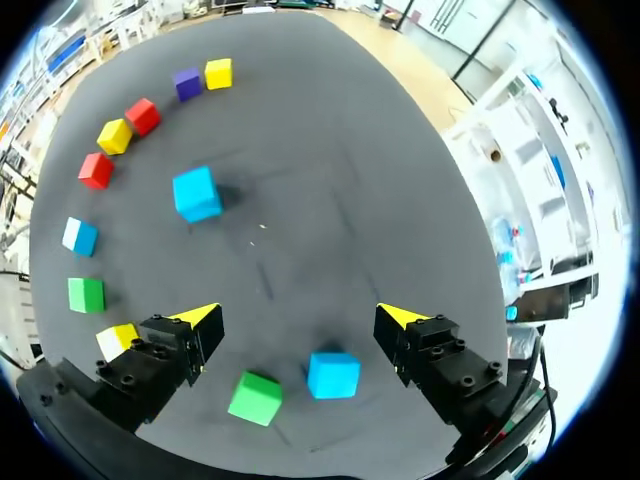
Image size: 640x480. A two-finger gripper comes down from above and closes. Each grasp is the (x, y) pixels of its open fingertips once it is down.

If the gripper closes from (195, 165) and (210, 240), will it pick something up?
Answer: Yes

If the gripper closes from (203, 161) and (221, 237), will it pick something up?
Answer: Yes

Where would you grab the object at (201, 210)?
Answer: [[172, 209], [231, 189]]

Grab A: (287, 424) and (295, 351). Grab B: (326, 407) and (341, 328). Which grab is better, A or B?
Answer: B

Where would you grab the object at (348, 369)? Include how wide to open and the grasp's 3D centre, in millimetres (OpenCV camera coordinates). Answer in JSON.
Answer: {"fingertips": [[303, 391], [357, 350]], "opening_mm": 56, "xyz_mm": [20, 111, 142]}

